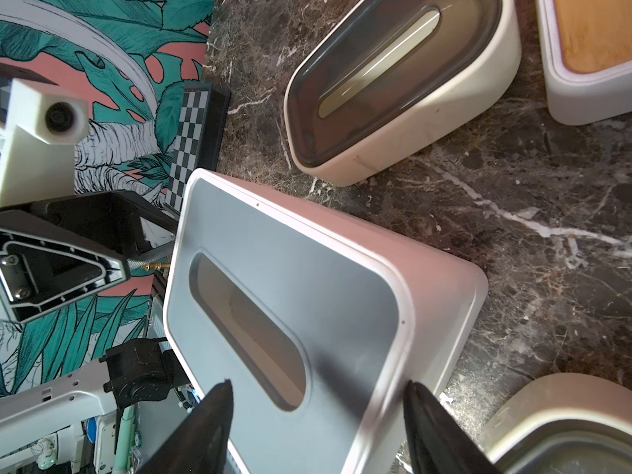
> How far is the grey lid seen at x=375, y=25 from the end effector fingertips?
I estimate 26.4 cm.
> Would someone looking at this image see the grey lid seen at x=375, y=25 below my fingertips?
No.
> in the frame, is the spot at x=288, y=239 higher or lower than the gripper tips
In the frame, the spot at x=288, y=239 appears higher than the gripper tips.
